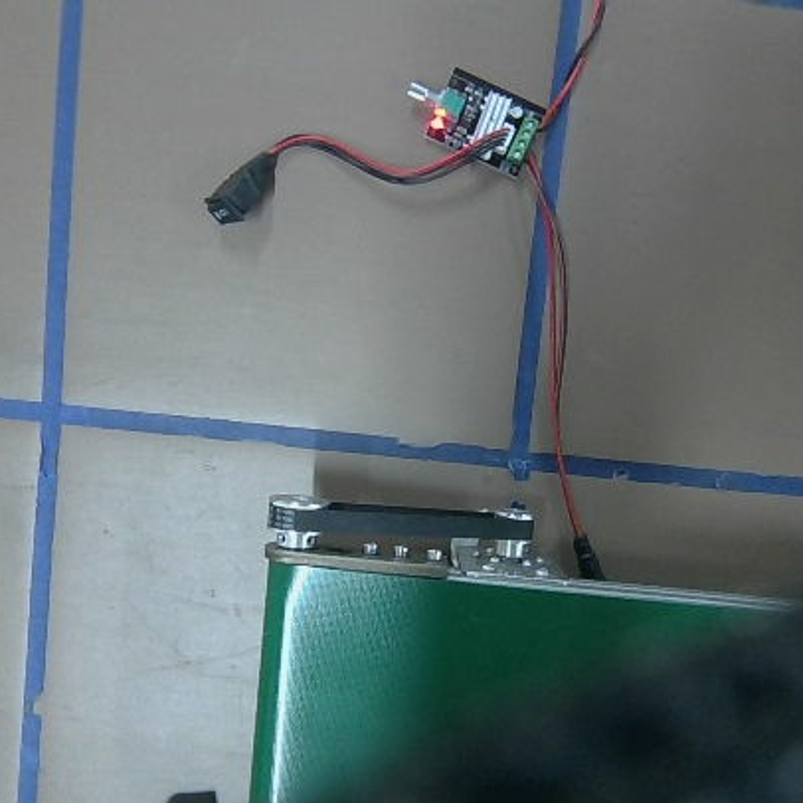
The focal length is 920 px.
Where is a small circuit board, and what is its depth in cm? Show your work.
Pixel: (475, 107)
Edge pixels: (410, 88), (532, 143)
Size in pixels = sqrt((532 - 410)**2 + (143 - 88)**2) = 134 px
Real size ~ 6.5 cm
Distance = focal length * real size / size in pixels = 920 * 6.5 / 134 = 44.6 cm
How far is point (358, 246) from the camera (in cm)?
45.5
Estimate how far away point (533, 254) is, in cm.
45.6
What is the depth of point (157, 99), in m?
0.45
